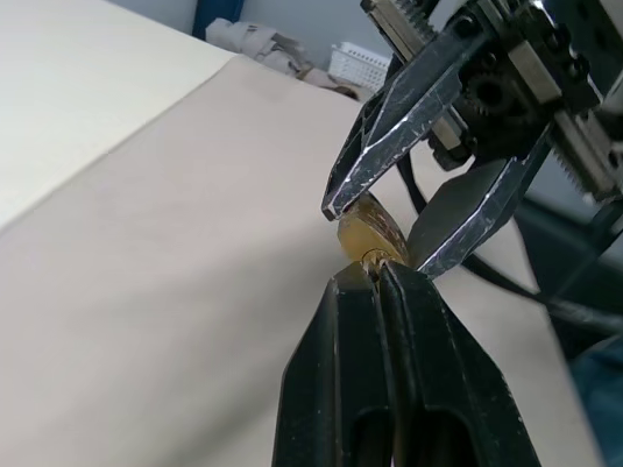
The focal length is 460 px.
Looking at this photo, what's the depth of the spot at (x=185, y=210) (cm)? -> 33.4 cm.
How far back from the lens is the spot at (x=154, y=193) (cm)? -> 33.7 cm.
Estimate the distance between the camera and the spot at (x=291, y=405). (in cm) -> 6.2 cm.
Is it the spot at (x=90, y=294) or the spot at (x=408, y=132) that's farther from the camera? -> The spot at (x=90, y=294).
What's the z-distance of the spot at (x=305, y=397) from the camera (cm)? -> 6.2 cm.
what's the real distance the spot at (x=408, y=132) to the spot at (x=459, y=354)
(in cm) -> 6.4 cm.
